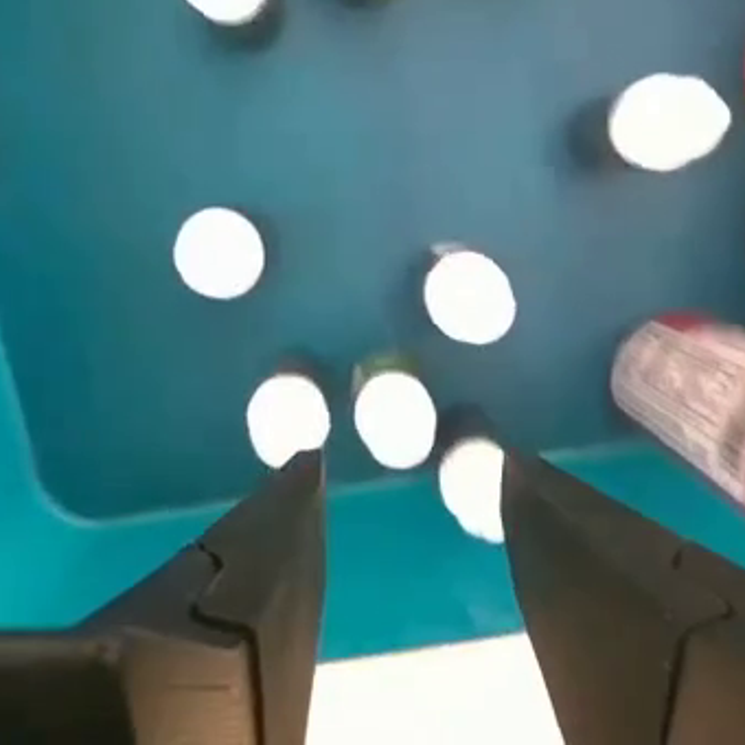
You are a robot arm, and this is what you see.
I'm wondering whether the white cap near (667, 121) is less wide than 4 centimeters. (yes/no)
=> Yes
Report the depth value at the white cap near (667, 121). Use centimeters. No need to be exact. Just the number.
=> 14
